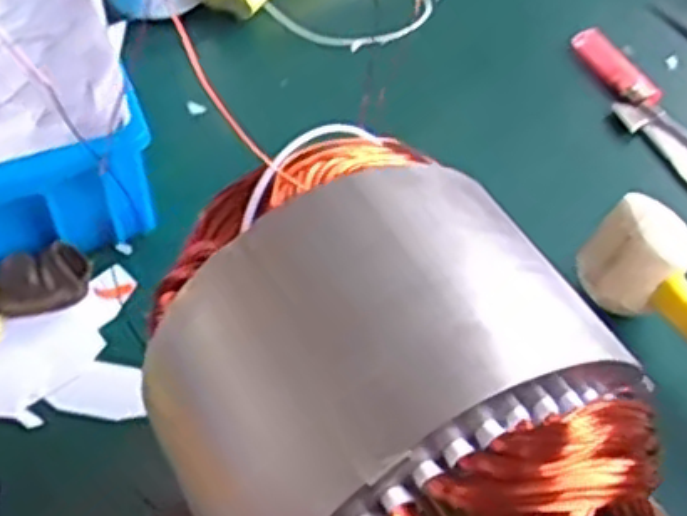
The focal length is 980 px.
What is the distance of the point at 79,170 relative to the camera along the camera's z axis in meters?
0.541

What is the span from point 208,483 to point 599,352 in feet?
0.444

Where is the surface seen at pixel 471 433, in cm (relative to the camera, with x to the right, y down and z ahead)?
(3.8, 5.1, 29.4)

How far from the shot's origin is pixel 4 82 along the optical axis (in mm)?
579

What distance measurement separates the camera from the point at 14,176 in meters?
0.532

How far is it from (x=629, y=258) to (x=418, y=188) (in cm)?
20.3

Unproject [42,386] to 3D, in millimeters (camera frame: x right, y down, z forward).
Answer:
(-152, 64, 529)

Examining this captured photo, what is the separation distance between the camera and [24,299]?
0.552 meters

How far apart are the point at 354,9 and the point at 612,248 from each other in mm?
317

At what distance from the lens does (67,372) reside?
1.749 feet

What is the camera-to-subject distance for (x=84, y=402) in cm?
52.0

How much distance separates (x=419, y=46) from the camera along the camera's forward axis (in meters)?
0.714

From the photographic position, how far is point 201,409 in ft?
1.110

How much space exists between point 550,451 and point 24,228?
1.178 feet

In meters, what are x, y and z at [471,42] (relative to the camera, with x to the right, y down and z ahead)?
(0.095, -0.160, 0.713)

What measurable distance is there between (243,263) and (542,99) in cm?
40.6

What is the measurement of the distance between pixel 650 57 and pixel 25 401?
47.4cm

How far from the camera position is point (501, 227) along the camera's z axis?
1.174ft
